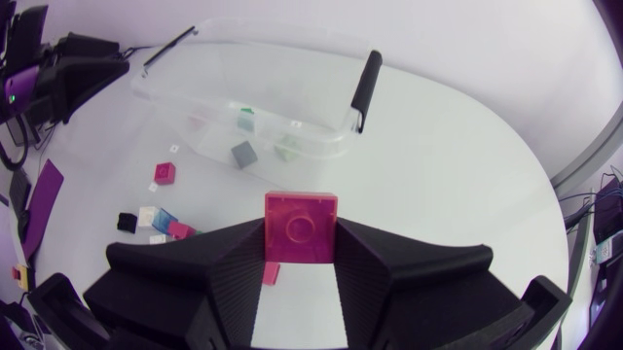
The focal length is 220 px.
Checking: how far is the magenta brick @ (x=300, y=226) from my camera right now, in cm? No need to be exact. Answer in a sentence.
The z-distance from the camera to the magenta brick @ (x=300, y=226) is 9 cm.
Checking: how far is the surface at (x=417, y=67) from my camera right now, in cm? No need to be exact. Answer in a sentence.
The z-distance from the camera to the surface at (x=417, y=67) is 48 cm.
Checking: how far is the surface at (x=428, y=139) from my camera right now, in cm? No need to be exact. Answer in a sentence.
The z-distance from the camera to the surface at (x=428, y=139) is 38 cm.
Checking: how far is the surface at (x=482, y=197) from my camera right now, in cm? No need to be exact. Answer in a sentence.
The z-distance from the camera to the surface at (x=482, y=197) is 31 cm.
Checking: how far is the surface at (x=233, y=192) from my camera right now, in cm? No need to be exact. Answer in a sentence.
The z-distance from the camera to the surface at (x=233, y=192) is 32 cm.
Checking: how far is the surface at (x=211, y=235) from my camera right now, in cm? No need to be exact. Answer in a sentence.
The z-distance from the camera to the surface at (x=211, y=235) is 7 cm.
